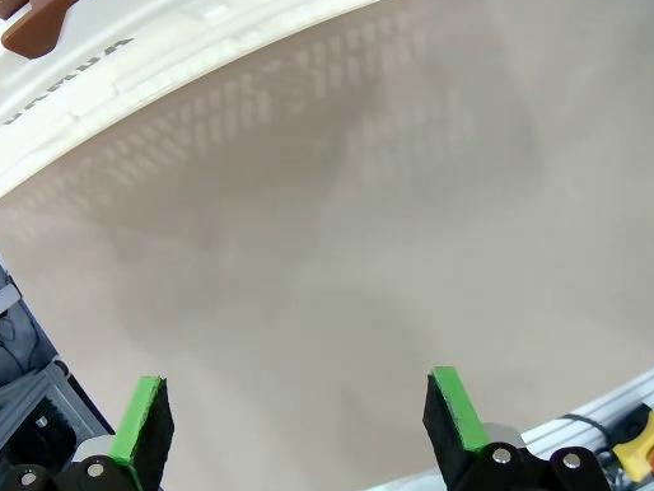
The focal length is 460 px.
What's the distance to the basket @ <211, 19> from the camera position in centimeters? 17.4 cm.
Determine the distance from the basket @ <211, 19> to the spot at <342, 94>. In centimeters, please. 12.1 cm.
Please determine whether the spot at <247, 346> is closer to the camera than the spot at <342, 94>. Nope.
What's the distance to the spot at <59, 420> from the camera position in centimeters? 125.8 cm.
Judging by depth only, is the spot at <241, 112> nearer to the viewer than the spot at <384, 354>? Yep.
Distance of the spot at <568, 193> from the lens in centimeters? 29.7 cm.
